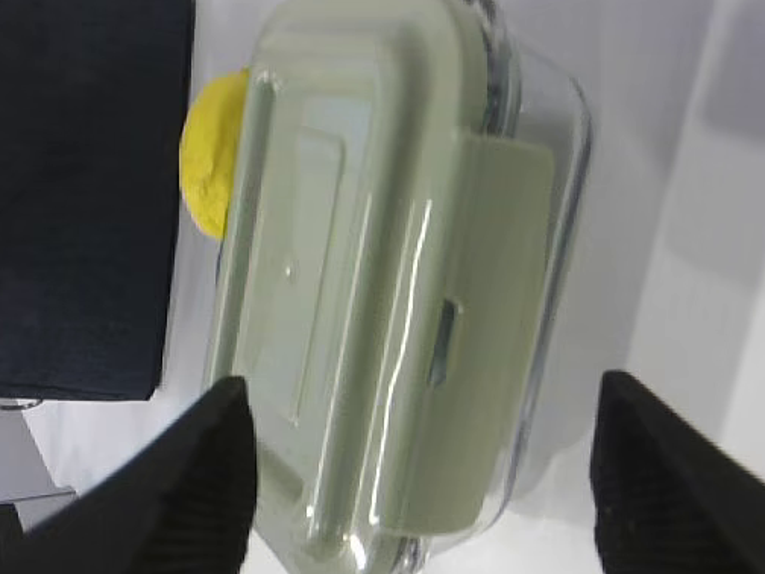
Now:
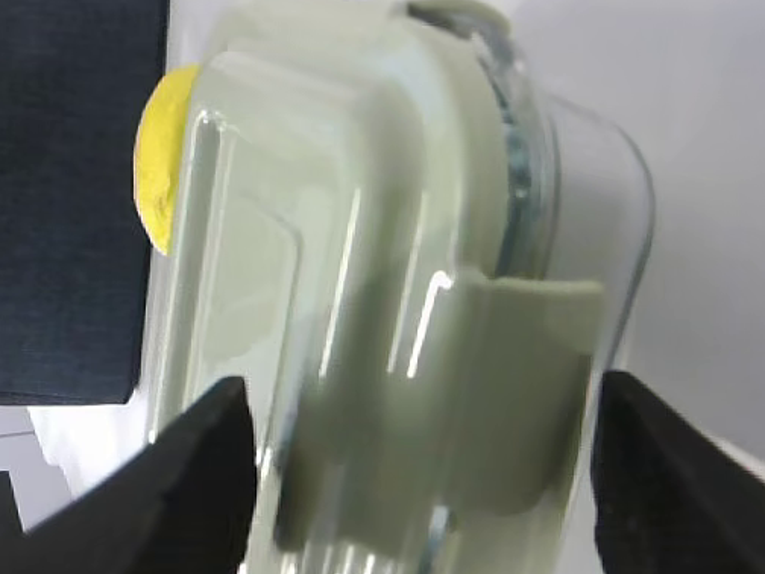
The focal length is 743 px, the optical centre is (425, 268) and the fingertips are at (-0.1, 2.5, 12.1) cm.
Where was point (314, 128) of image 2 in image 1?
[355, 63]
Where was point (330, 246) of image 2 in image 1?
[367, 143]
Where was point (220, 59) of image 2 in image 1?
[278, 34]
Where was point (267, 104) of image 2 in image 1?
[318, 55]
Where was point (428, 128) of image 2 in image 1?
[435, 46]
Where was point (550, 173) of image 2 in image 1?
[515, 86]
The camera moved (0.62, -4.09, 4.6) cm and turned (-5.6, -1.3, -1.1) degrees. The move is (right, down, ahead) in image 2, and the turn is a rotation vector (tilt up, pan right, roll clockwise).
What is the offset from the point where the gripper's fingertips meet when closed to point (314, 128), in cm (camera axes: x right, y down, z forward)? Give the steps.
Same point in image 1: (355, 63)
Lens distortion: small
Without the rotation = (355, 63) rotated by (5.6, 1.3, 1.1) degrees = (375, -18)
Disparity in y = -18 − 128 = -146 px
Pixels from centre = -18 − 268 = -286 px
Depth = (focal length × move down − pixels from centre × move ahead) ÷ disparity = (743 × (-4.09) − (-286) × 4.6) ÷ (-146) = (-3038.87 − (-1315.6)) ÷ (-146) = -1723.27 ÷ (-146) = 11.8 cm
Right of the camera = (x − centre x) × depth ÷ focal length = (314 − 425) × 11.8 ÷ 743 = -1.8 cm
Down from the camera = (y − centre y) × depth ÷ focal length = (128 − 268) × 11.8 ÷ 743 = -2.2 cm
From the fingertips = (right, down, depth) − fingertips = (-1.8, -2.2, 11.8) − (-0.1, 2.5, 12.1) = (-1.7, -4.7, -0.3) cm
Between the fingers? no
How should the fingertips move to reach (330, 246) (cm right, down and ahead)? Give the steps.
Same point in image 1: (367, 143)
Lens distortion: small
Without the rotation = (367, 143) rotated by (5.6, 1.3, 1.1) degrees = (386, 66)
Disparity in y = 66 − 246 = -180 px
Pixels from centre = 66 − 268 = -202 px
Depth = (focal length × move down − pixels from centre × move ahead) ÷ disparity = (743 × (-4.09) − (-202) × 4.6) ÷ (-180) = (-3038.87 − (-929.2)) ÷ (-180) = -2109.67 ÷ (-180) = 11.7 cm
Right of the camera = (x − centre x) × depth ÷ focal length = (330 − 425) × 11.7 ÷ 743 = -1.5 cm
Down from the camera = (y − centre y) × depth ÷ focal length = (246 − 268) × 11.7 ÷ 743 = -0.3 cm
From the fingertips = (right, down, depth) − fingertips = (-1.5, -0.3, 11.7) − (-0.1, 2.5, 12.1) = (-1.4, -2.8, -0.4) cm
Between the fingers? no
